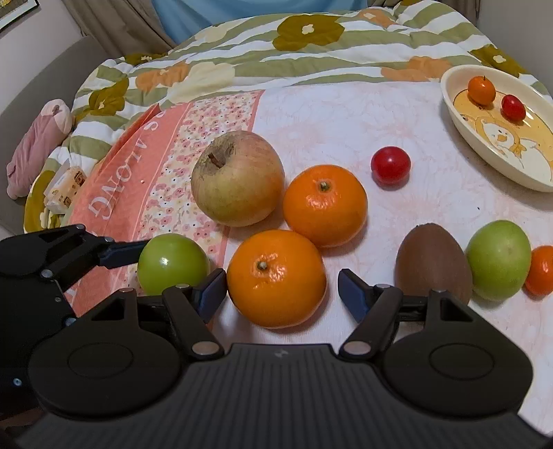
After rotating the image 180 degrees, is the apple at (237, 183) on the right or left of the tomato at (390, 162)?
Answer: right
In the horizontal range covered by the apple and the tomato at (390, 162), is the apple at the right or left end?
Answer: left
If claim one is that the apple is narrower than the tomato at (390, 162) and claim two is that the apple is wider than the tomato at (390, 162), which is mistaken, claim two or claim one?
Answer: claim one
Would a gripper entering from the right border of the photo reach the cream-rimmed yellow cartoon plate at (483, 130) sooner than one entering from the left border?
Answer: yes
